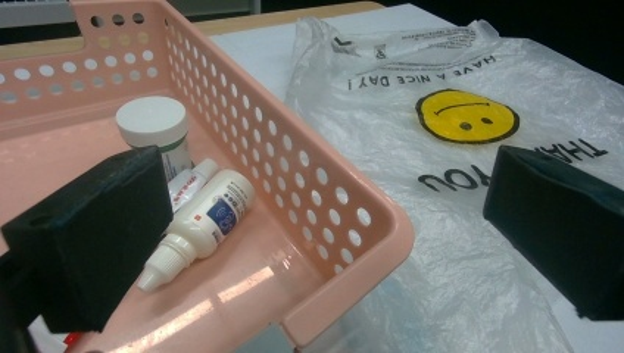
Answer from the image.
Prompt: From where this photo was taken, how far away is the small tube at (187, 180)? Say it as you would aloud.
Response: twenty-one centimetres

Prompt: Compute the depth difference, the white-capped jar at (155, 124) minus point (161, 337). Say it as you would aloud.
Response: three centimetres

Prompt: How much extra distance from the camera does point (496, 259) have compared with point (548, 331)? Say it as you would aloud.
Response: three centimetres

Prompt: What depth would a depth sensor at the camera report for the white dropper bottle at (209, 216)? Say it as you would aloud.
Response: eighteen centimetres

